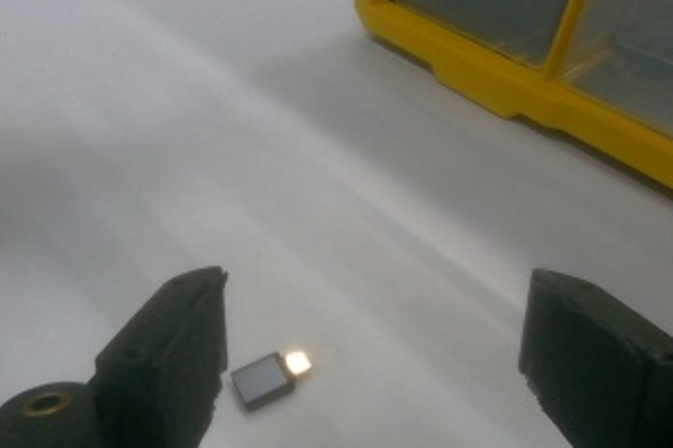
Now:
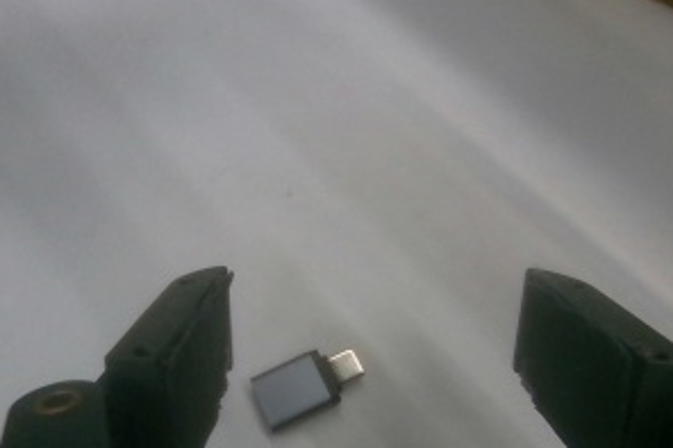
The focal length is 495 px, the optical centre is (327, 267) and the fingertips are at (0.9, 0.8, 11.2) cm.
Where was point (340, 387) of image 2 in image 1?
[294, 378]
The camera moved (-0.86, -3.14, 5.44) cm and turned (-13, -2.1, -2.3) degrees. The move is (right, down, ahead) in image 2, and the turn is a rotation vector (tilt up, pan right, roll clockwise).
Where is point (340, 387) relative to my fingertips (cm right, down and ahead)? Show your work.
Same point in image 1: (294, 378)
Lens distortion: small
Without the rotation = (294, 378) rotated by (13, 2.1, 2.3) degrees = (311, 263)
Shift in y = 263 - 387 = -124 px
Pixels from centre = 263 - 267 = -4 px
Depth = (focal length × move down - pixels from centre × move ahead) / shift = (495 × (-3.14) - (-4) × 5.44) / (-124) = (-1554.3 - (-21.76)) / (-124) = -1532.54 / (-124) = 12.4 cm
Right of the camera = (x - centre x) × depth / focal length = (340 - 327) × 12.4 / 495 = 0.3 cm
Down from the camera = (y - centre y) × depth / focal length = (387 - 267) × 12.4 / 495 = 3.0 cm
From the fingertips = (right, down, depth) - fingertips = (0.3, 3.0, 12.4) - (0.9, 0.8, 11.2) = (-0.6, 2.2, 1.2) cm
Between the fingers? no
